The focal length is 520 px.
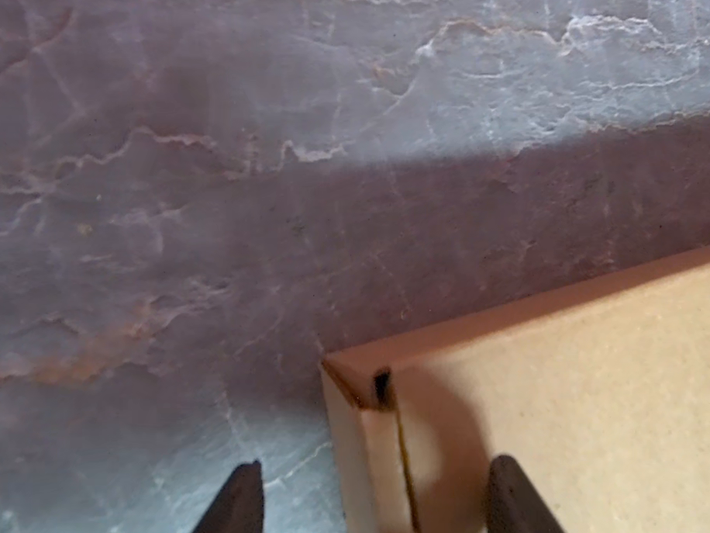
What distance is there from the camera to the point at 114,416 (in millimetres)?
122

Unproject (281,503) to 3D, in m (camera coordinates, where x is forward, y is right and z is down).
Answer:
(0.133, -0.017, 0.051)

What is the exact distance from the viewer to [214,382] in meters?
0.127

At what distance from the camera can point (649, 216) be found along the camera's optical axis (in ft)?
0.534

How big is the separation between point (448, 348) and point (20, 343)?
0.089 m

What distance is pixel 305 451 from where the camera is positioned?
0.134m

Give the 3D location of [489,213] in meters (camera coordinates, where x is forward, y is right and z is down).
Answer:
(0.146, 0.038, -0.014)

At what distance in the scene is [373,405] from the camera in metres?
0.104

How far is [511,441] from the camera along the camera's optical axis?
4.27 inches

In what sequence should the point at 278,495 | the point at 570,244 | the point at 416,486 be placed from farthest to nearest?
the point at 570,244 → the point at 278,495 → the point at 416,486

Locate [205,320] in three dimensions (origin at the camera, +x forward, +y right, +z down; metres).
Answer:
(0.126, -0.034, 0.011)

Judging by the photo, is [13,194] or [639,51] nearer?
[13,194]

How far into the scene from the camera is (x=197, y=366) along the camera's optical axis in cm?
12.6

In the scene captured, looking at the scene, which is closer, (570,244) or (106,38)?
(106,38)

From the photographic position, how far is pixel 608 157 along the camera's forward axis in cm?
15.8

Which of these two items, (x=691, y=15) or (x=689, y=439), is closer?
(x=689, y=439)

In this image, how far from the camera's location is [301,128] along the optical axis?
13.0 cm

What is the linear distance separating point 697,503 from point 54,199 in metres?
0.156

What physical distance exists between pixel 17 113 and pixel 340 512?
0.373 feet

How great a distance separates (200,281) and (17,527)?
0.057 meters

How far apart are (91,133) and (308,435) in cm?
8.3

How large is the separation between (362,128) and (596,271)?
8.3cm

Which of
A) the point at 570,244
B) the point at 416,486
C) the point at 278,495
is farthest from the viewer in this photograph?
the point at 570,244
